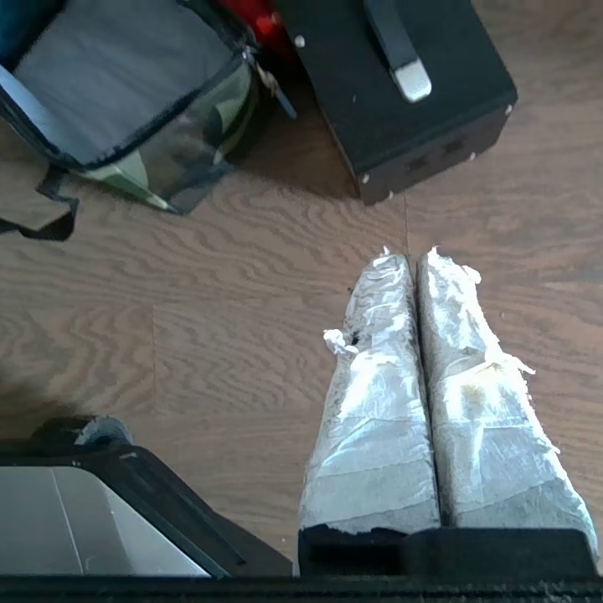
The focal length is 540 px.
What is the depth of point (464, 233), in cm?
61.9
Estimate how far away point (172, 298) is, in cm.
63.8
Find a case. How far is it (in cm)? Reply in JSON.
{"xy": [414, 110], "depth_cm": 48.9}
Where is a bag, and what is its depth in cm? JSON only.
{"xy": [121, 76], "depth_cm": 65.4}
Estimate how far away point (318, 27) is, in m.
0.502
